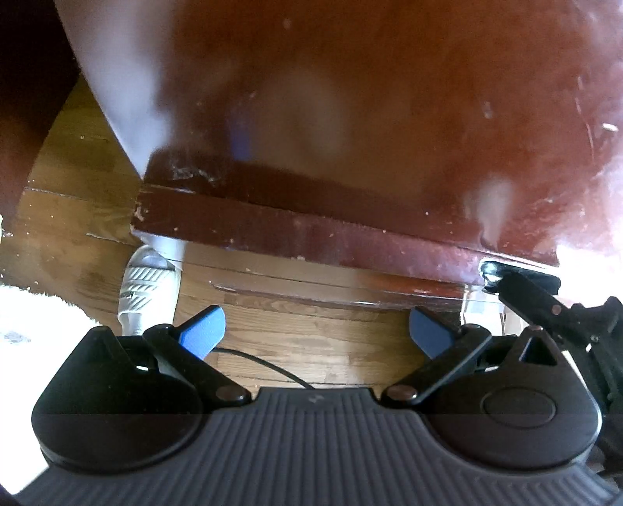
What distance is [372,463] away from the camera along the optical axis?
43mm

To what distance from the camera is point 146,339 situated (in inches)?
3.36

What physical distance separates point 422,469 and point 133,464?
0.055m

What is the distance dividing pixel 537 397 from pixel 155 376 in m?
0.099

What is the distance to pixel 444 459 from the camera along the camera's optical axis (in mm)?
41

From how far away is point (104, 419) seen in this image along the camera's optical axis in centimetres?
4.5

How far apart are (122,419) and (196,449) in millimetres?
20

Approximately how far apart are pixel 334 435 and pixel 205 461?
2.6cm

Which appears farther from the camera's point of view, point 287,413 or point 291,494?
point 287,413

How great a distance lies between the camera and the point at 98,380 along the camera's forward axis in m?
0.056

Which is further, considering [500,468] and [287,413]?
[287,413]

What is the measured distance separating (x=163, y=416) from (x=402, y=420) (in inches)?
2.06

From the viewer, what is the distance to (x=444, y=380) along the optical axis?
0.234ft

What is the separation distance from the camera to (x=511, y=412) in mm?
49

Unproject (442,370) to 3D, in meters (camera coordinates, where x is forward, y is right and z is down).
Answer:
(0.075, 0.037, 0.035)

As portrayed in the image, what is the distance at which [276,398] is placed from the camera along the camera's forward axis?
0.062 m

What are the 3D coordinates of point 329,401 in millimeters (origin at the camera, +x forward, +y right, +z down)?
(61, 3, 35)

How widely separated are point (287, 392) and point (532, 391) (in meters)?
0.064

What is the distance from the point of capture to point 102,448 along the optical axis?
0.122ft

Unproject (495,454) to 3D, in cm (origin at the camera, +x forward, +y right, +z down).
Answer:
(4.0, 3.6, 4.1)
